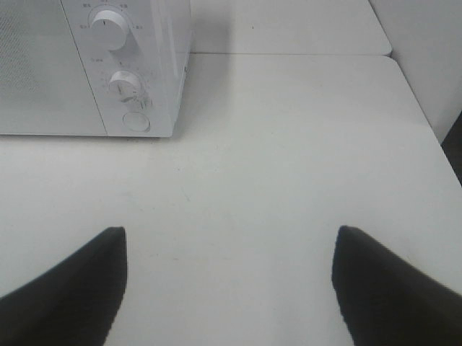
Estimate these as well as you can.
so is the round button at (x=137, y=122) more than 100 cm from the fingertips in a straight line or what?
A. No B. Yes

A

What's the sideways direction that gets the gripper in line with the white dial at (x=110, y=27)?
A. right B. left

B

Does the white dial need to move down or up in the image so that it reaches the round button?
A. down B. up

A

